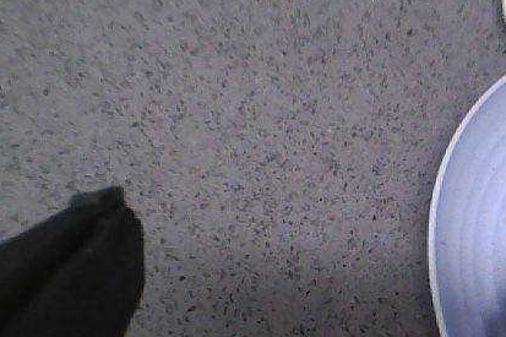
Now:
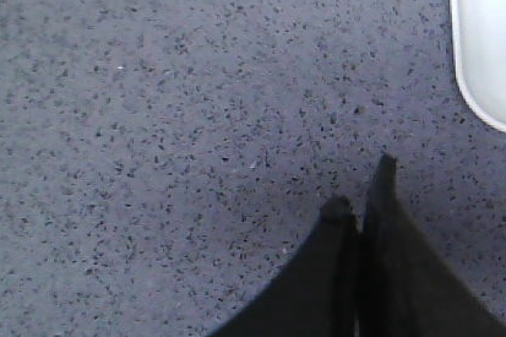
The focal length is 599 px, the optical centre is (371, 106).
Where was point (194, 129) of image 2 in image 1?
[260, 24]
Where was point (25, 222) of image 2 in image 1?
[83, 74]
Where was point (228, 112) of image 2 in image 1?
[294, 15]
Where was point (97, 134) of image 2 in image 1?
[169, 15]
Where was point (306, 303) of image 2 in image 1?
on the gripper
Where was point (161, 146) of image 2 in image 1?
[227, 33]
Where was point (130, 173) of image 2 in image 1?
[194, 49]
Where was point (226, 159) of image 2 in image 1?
[286, 51]
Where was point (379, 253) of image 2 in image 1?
on the gripper
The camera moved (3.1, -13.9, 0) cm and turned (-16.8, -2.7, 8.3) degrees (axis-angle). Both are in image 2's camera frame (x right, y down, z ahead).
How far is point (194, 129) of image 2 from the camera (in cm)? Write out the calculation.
Match in image 1: (260, 24)
Lens distortion: small
With the camera's turn undone = (260, 24) rotated by (16.8, 2.7, -8.3) degrees = (256, -149)
Disparity in y = -149 − 129 = -278 px
Pixels from centre = -149 − 106 = -255 px
Depth = (focal length × move down − pixels from centre × move ahead) / disparity = (599 × (-13.9) − (-255) × 0) / (-278) = (-8326.1 − 0) / (-278) = -8326.1 / (-278) = 30.0 cm
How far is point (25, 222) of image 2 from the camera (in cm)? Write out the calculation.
Match in image 1: (83, 74)
Lens distortion: small
With the camera's turn undone = (83, 74) rotated by (16.8, 2.7, -8.3) degrees = (89, -64)
Disparity in y = -64 − 222 = -286 px
Pixels from centre = -64 − 106 = -170 px
Depth = (focal length × move down − pixels from centre × move ahead) / disparity = (599 × (-13.9) − (-170) × 0) / (-286) = (-8326.1 − 0) / (-286) = -8326.1 / (-286) = 29.1 cm
